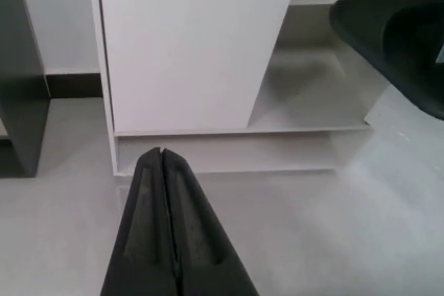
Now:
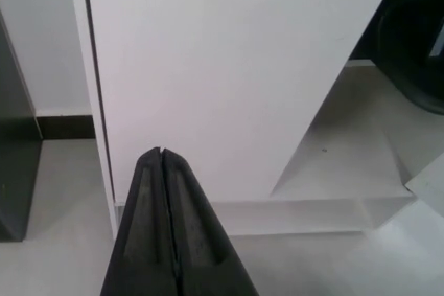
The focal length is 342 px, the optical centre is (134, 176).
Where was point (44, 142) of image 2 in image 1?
[52, 101]
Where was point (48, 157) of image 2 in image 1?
[55, 113]
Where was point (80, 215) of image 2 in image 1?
[85, 158]
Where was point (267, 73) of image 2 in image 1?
[234, 1]
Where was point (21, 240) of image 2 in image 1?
[33, 176]
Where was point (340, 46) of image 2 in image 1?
out of view
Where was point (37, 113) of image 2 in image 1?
[46, 71]
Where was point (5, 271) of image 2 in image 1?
[19, 202]
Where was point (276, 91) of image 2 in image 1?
[242, 18]
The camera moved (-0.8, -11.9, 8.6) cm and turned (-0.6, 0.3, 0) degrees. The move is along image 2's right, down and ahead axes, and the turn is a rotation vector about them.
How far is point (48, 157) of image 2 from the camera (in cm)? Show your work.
Same point in image 1: (55, 113)
Lens distortion: small
Without the rotation = (55, 113) rotated by (0.6, -0.3, 0) degrees = (53, 109)
Shift in y = 109 - 157 = -48 px
Pixels from centre = 109 - 176 = -67 px
Depth = (focal length × move down - pixels from centre × move ahead) / shift = (342 × (-11.9) - (-67) × 8.6) / (-48) = (-4069.8 - (-576.2)) / (-48) = -3493.6 / (-48) = 72.8 cm
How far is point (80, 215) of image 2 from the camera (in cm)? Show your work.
Same point in image 1: (85, 158)
Lens distortion: small
Without the rotation = (85, 158) rotated by (0.6, -0.3, 0) degrees = (83, 154)
Shift in y = 154 - 215 = -61 px
Pixels from centre = 154 - 176 = -22 px
Depth = (focal length × move down - pixels from centre × move ahead) / shift = (342 × (-11.9) - (-22) × 8.6) / (-61) = (-4069.8 - (-189.2)) / (-61) = -3880.6 / (-61) = 63.6 cm
